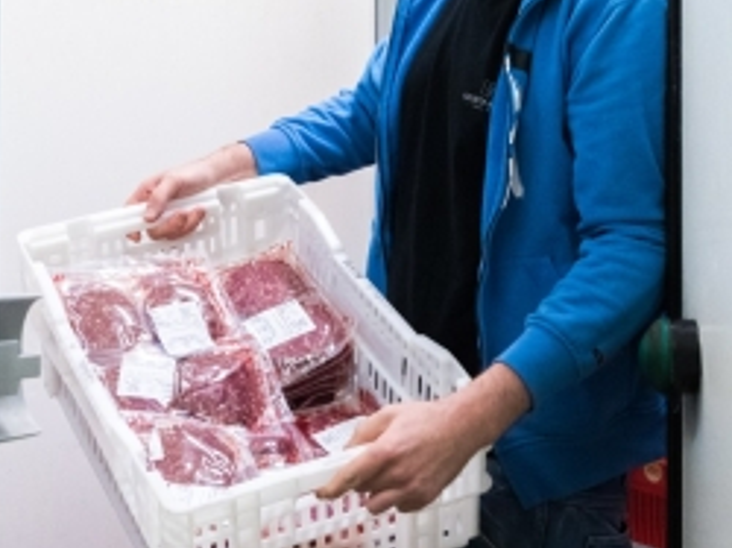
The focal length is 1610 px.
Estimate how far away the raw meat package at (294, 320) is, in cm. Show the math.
Endpoints: (250, 258), (334, 398)
Real span ≈ 22.0 cm
Span in the image = √((334 - 250)² + (398 - 258)²) = 163 px
Depth = focal length · real span / span in the image = 1610 · 22.0 / 163 = 217.3 cm
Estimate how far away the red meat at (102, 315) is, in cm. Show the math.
Endpoints: (87, 273), (117, 356)
Real span ≈ 11.1 cm
Span in the image = √((117 - 87)² + (356 - 273)²) = 88 px
Depth = focal length · real span / span in the image = 1610 · 11.1 / 88 = 203.1 cm
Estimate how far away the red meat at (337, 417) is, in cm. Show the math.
Endpoints: (300, 432), (380, 404)
Real span ≈ 11.1 cm
Span in the image = √((380 - 300)² + (432 - 404)²) = 85 px
Depth = focal length · real span / span in the image = 1610 · 11.1 / 85 = 210.2 cm
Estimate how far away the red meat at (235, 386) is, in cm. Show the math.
Endpoints: (172, 402), (284, 402)
Real span ≈ 14.0 cm
Span in the image = 284 - 172 = 112 px
Depth = focal length · real span / span in the image = 1610 · 14.0 / 112 = 201.2 cm
